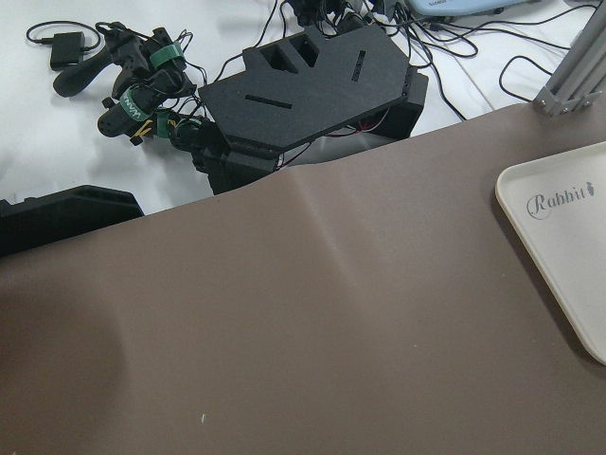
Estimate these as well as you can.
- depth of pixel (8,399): 359 mm.
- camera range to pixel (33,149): 598 mm.
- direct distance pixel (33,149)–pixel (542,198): 638 mm.
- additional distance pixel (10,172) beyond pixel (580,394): 201 mm.
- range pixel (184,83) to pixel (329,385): 388 mm.
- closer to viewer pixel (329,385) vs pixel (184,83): Pixel (329,385).
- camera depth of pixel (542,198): 466 mm.
